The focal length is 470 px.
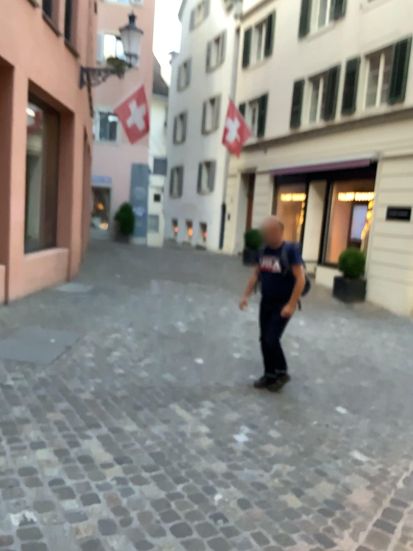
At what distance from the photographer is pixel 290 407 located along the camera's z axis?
13.3ft

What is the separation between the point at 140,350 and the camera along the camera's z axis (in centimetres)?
485

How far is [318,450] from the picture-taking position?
129 inches

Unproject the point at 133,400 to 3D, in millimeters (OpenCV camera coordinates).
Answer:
(-560, 1012, 3605)

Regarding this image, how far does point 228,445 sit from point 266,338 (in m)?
1.43

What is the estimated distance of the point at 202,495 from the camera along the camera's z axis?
2434mm

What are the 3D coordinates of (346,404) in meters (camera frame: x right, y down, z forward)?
(1.35, 1.30, 4.48)

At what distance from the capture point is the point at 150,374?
424cm

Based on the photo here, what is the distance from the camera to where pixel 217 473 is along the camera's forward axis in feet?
8.82

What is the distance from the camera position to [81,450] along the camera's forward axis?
270cm

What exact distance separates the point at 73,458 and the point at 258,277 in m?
2.35

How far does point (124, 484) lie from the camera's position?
2410 mm

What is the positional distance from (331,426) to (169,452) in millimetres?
1569

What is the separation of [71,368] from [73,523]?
7.03ft

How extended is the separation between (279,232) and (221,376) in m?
1.46

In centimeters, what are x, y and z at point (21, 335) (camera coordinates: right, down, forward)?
(-181, 65, 459)

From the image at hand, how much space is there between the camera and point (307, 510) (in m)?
2.45
